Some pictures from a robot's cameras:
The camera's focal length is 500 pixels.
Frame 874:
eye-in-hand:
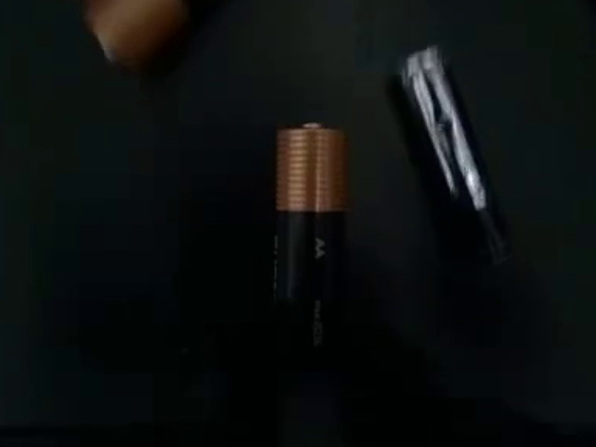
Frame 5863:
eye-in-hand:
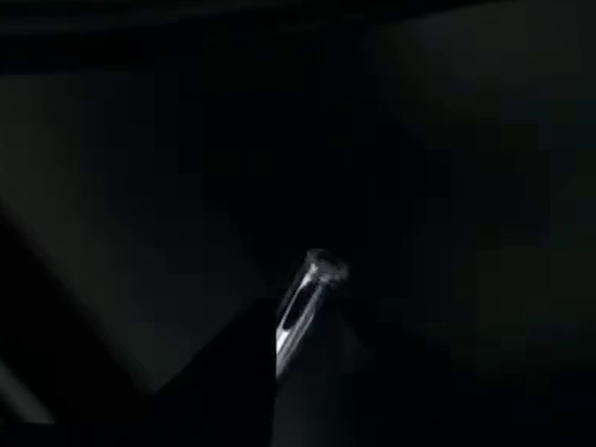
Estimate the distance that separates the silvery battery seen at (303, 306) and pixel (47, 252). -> Around 2.4 inches.
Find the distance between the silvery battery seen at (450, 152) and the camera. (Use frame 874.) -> Depth: 3.9 inches.
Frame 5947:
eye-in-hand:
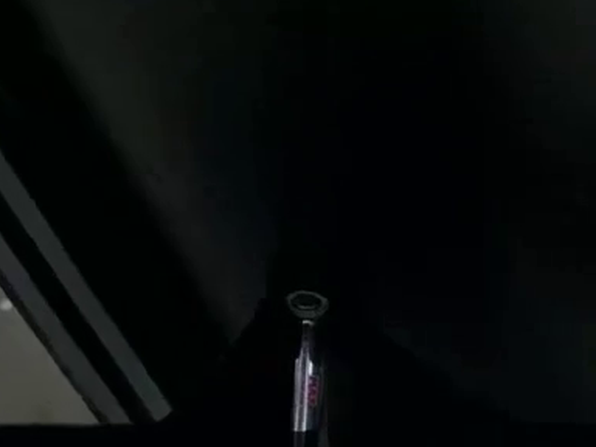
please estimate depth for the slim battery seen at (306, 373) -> The slim battery seen at (306, 373) sits about 3.9 inches away.
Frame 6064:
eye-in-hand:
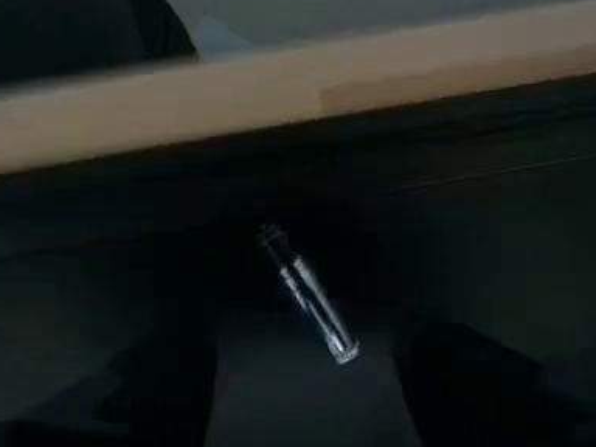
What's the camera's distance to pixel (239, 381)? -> I'd say 5.3 inches.
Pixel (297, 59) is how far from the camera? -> Its depth is about 5.0 inches.
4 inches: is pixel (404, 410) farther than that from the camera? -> yes
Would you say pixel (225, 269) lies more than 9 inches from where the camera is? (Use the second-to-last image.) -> no
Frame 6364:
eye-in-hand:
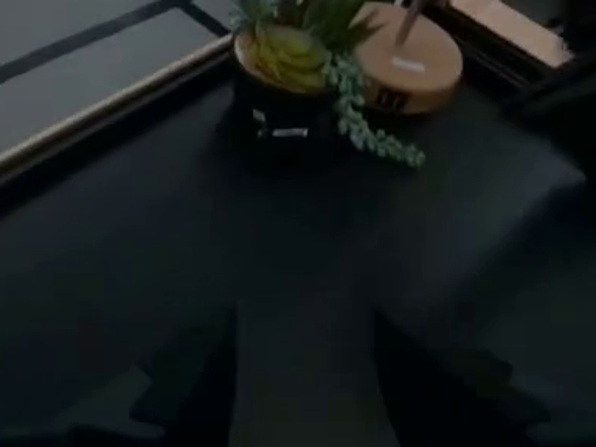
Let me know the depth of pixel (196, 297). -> Maybe 13.7 inches.
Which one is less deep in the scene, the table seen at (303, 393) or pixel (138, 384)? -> Pixel (138, 384) is in front.
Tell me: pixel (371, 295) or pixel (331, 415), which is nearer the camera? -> Should be pixel (331, 415).
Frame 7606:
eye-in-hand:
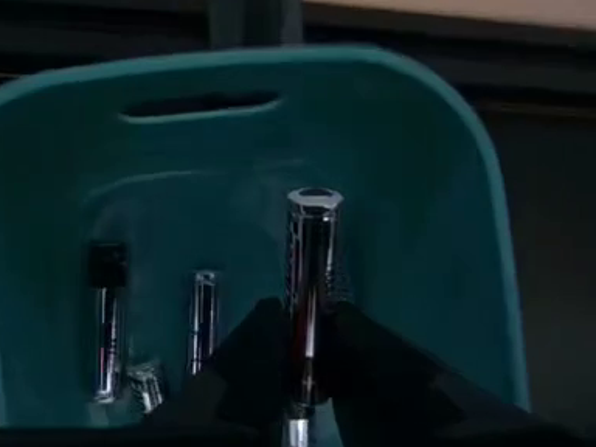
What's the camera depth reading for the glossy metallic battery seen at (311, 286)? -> The camera is 3.9 inches from the glossy metallic battery seen at (311, 286).
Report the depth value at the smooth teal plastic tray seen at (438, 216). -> Approximately 4.6 inches.
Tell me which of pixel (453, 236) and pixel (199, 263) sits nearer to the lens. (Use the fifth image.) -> Closer: pixel (199, 263)
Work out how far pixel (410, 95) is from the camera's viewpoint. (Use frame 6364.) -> Around 19.5 inches.
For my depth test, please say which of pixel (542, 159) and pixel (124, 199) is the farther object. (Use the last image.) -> Pixel (542, 159), it's more distant.
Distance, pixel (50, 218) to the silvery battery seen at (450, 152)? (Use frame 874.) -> Close to 3.2 inches.
